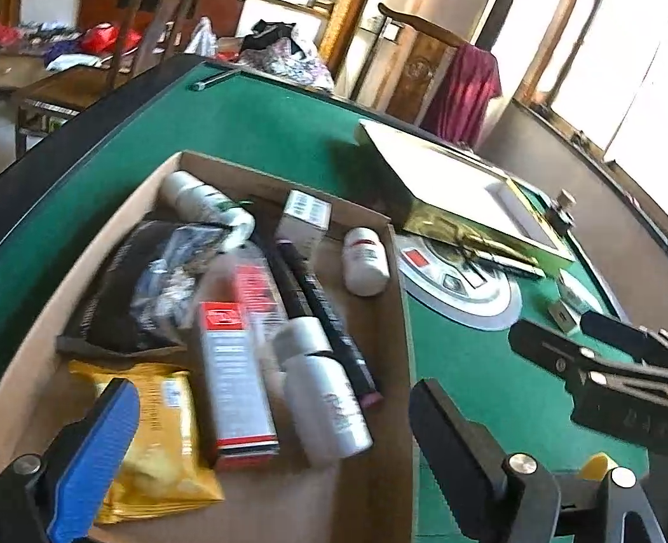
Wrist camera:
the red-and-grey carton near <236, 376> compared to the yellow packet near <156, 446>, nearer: yellow packet
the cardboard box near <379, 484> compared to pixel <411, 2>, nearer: cardboard box near <379, 484>
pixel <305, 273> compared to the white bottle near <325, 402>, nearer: white bottle near <325, 402>
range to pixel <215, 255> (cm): 27
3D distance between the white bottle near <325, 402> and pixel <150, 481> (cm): 9
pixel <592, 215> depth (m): 1.38
